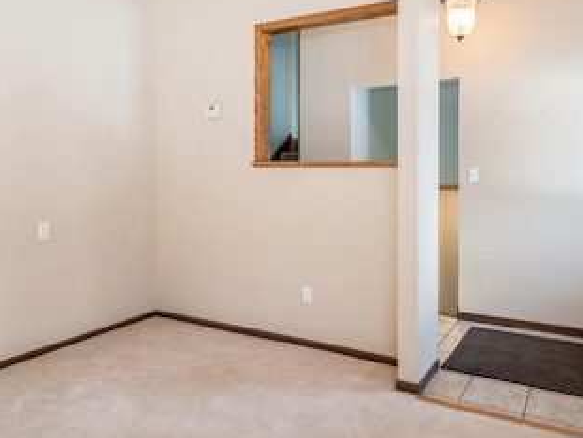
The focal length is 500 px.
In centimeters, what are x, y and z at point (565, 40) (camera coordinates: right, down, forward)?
(211, -137, 355)

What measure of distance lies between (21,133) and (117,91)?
0.83 m

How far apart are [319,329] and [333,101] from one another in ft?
7.68

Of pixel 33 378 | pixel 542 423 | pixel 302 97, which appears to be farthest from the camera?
pixel 302 97

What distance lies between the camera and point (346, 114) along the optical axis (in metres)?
4.81

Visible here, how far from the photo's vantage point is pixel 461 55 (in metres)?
3.94

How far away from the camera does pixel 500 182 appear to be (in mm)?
3927

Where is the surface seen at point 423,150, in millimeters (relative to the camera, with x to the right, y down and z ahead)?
(772, -405, 2796)

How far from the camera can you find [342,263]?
341 cm

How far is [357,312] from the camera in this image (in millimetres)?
3380

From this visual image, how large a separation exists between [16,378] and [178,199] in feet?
5.37

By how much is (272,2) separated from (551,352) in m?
3.18

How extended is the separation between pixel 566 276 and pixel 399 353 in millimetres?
1771

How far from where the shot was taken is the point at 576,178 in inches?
143

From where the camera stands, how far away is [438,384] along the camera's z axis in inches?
118

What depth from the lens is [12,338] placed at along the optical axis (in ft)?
11.1

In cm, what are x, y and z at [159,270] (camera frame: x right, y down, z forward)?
(-109, 41, 436)

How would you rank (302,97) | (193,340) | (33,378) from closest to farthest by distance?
(33,378)
(193,340)
(302,97)

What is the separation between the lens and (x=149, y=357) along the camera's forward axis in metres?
3.47

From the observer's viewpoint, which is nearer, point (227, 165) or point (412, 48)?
point (412, 48)

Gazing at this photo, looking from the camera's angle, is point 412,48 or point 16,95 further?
point 16,95

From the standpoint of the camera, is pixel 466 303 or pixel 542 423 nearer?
pixel 542 423

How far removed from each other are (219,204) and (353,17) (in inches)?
68.7
